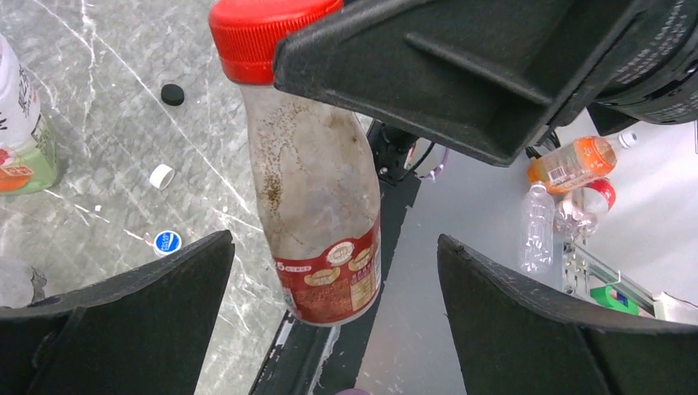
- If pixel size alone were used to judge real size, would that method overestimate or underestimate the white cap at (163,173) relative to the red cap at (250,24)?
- Underestimate.
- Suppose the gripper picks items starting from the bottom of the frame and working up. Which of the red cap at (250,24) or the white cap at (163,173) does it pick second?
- The red cap.
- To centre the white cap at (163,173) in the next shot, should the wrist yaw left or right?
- Left.
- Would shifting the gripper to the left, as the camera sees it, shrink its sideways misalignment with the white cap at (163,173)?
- Yes.
